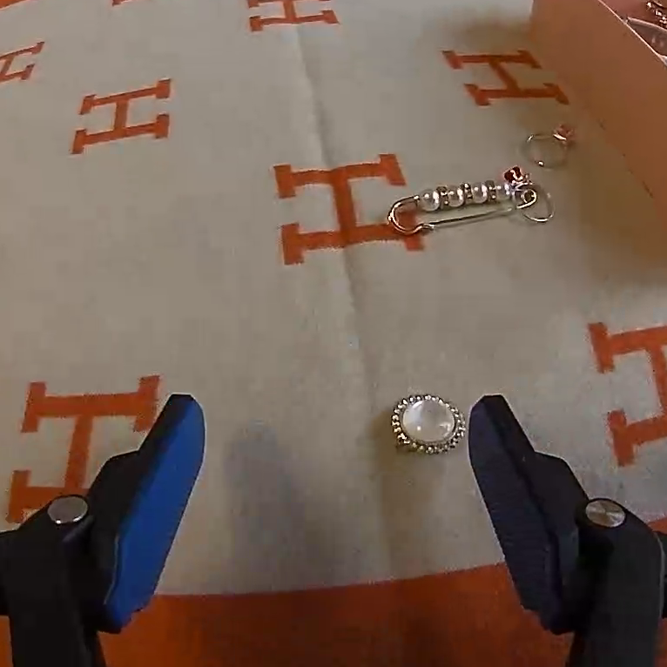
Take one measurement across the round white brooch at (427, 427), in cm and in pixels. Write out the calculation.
Real size ≈ 1.6 cm
Opposite edges: (427, 394), (427, 454)
Size in the image = 454 - 394 = 60 px
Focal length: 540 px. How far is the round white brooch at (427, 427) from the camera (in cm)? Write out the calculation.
Distance from the camera = focal length · real size / size in the image = 540 · 1.6 / 60 = 14.4 cm
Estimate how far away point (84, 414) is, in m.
0.14
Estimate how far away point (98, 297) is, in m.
0.17
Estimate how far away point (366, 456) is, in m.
0.13
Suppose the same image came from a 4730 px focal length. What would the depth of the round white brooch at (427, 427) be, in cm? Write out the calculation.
Distance from the camera = focal length · real size / size in the image = 4730 · 1.6 / 60 = 126.1 cm
